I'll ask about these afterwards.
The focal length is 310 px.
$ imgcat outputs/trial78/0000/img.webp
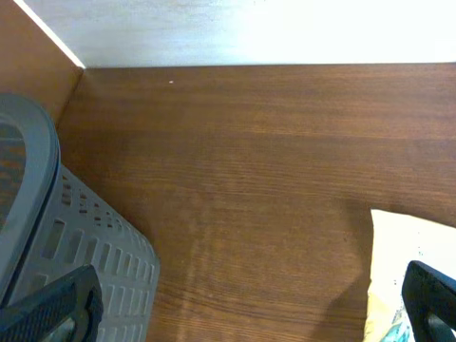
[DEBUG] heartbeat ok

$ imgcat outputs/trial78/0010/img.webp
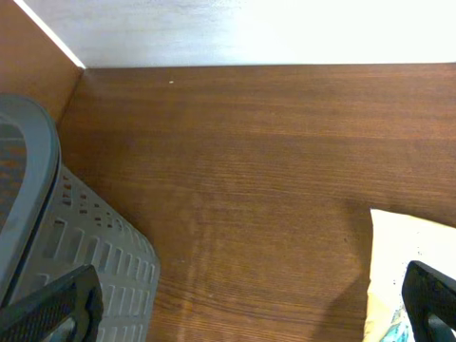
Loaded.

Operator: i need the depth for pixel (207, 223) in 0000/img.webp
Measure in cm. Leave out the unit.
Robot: 45.8
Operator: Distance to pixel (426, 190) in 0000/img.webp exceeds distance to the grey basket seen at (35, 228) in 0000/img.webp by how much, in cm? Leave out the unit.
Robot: 22.2
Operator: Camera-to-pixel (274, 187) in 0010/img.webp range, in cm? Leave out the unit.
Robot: 45.9
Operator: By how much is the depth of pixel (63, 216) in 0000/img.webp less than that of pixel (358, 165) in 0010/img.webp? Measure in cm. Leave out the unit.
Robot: 20.6
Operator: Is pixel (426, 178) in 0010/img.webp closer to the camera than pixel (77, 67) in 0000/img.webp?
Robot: yes
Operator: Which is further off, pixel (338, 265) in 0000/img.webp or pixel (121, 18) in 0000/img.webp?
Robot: pixel (121, 18) in 0000/img.webp
